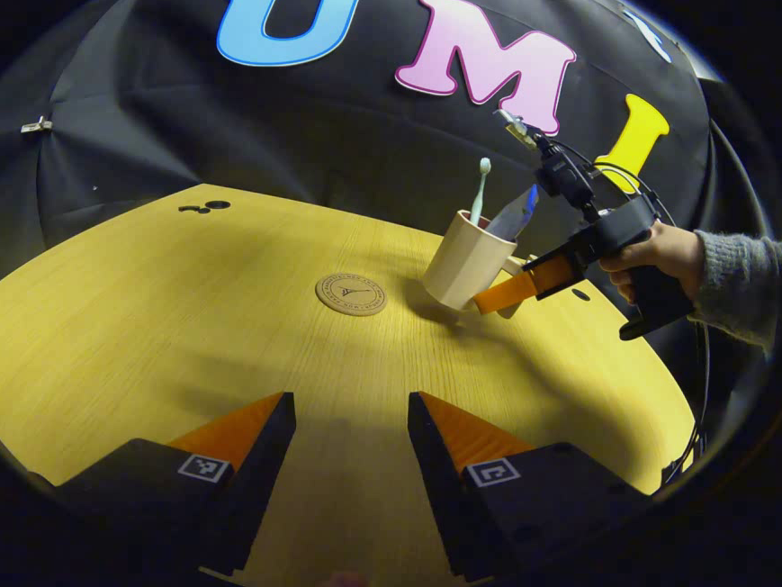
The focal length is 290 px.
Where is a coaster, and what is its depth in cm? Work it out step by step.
Pixel: (350, 293)
Edge pixels: (317, 294), (386, 294)
Size in the image = 386 - 317 = 69 px
Physical size ≈ 9.0 cm
Depth = focal length * physical size / size in the image = 290 * 9.0 / 69 = 37.8 cm
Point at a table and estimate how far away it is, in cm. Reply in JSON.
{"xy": [214, 319], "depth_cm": 26.0}
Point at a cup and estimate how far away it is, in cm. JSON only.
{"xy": [462, 261], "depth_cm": 29.0}
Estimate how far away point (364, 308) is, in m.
0.332
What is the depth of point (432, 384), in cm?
24.6
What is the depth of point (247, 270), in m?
0.350
